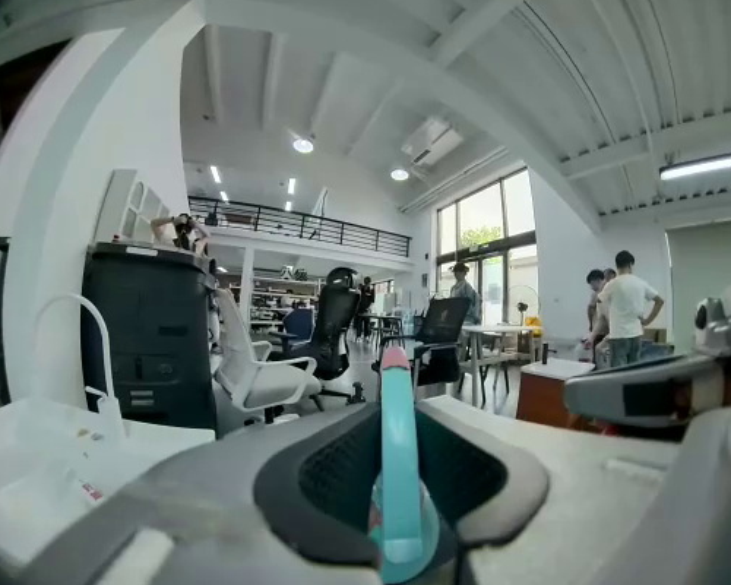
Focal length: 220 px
The actual distance between pixel (489, 259) and pixel (543, 386) is close to 2.93 metres.
Subtracting the depth of pixel (527, 206) from that of pixel (434, 288) gives 1.55 metres.
Pixel (434, 288) and pixel (557, 250) are 2.40 metres apart.
Pixel (341, 97) is more remote from the camera than pixel (543, 386) by 1.82 metres.
The picture puts pixel (244, 135) at a depth of 3.51 metres.
Of pixel (557, 250) and pixel (489, 259), the one nearer the lens is pixel (557, 250).
A straight line from pixel (341, 97) to pixel (244, 135) would be 2.01 metres long.
